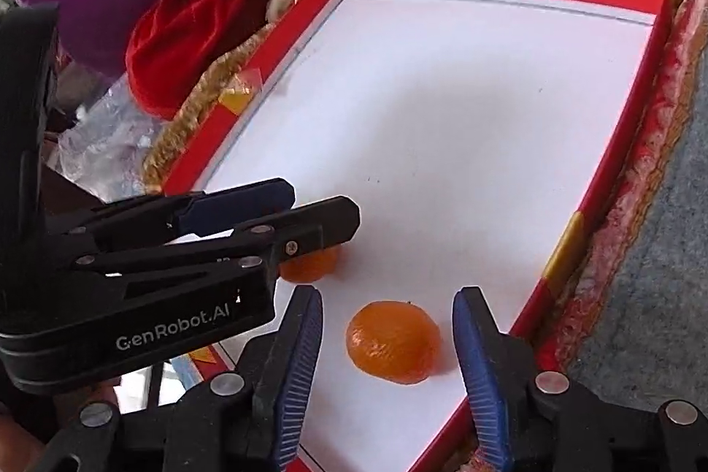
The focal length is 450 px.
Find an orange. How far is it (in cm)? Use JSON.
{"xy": [392, 338], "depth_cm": 14.1}
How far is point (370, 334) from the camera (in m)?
0.143
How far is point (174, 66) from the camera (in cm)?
35.4
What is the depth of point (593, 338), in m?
0.133
